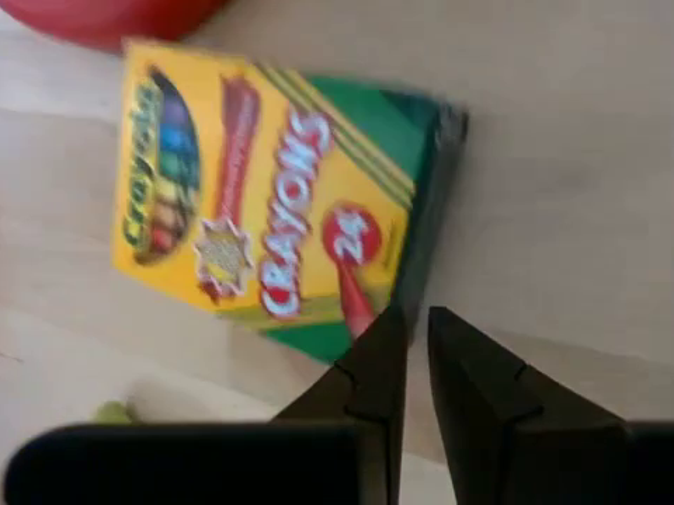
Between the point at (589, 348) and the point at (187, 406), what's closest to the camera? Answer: In the depth comparison of the point at (589, 348) and the point at (187, 406), the closer one is the point at (589, 348).
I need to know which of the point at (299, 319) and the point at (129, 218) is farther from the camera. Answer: Of the point at (299, 319) and the point at (129, 218), the camera is farther from the point at (129, 218).
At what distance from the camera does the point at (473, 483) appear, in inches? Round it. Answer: From the viewpoint of this photo, the point at (473, 483) is 3 inches away.
